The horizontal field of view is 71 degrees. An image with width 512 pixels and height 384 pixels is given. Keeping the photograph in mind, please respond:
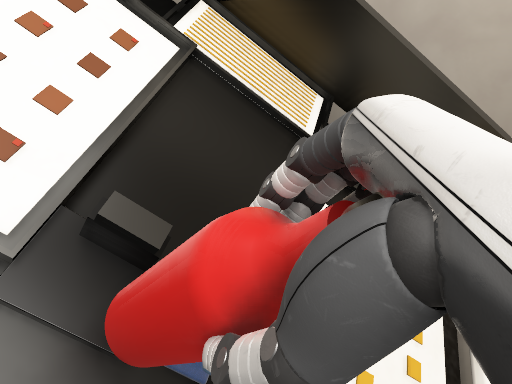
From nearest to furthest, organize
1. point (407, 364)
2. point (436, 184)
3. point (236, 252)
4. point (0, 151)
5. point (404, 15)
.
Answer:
1. point (436, 184)
2. point (236, 252)
3. point (0, 151)
4. point (407, 364)
5. point (404, 15)

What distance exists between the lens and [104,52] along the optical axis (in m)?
0.78

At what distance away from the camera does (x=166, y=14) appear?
0.93 metres

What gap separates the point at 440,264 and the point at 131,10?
0.99 m

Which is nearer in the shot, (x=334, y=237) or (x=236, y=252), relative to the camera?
(x=334, y=237)

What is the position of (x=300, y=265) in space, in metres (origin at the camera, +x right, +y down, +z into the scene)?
(0.015, 0.024, 0.119)

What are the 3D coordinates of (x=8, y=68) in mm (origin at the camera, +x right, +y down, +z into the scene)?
(-442, -221, 643)

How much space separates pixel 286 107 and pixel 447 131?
3.160 ft

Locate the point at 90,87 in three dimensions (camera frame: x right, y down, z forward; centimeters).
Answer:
(-33.0, -20.8, 71.7)

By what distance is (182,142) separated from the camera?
2.633 feet

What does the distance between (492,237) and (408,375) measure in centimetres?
92.0

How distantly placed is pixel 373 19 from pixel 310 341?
108.9 cm

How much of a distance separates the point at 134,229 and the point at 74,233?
122 mm

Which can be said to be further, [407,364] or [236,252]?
[407,364]

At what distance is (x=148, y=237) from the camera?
0.53 metres

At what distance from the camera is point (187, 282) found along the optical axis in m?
0.21

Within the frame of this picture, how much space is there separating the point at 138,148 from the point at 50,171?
0.18 metres

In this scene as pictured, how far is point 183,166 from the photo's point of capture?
77.5 cm

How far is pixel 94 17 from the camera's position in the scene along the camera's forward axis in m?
0.81

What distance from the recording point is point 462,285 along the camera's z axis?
0.08m

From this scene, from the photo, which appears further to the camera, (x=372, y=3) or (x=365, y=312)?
(x=372, y=3)

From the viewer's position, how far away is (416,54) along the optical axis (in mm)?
1056

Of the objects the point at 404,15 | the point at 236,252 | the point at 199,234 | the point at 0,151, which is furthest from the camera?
the point at 404,15
